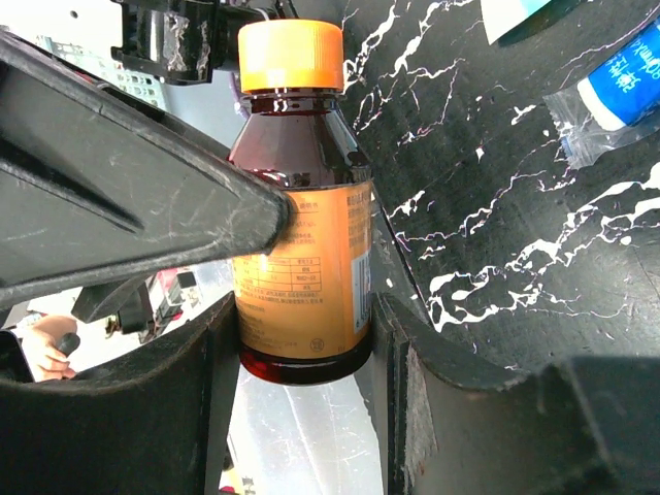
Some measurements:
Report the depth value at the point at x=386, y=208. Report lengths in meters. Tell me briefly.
0.338 meters or so.
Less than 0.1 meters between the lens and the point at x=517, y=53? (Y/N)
N
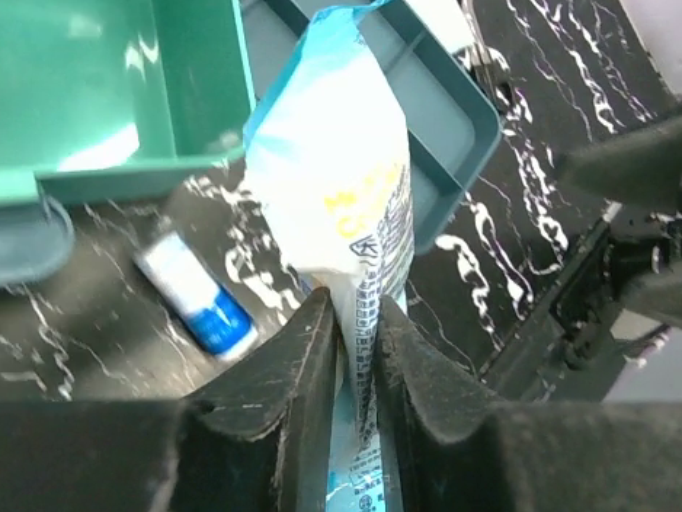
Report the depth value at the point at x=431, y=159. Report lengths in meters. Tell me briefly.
0.441 meters or so.
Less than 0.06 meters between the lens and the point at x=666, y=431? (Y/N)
Y
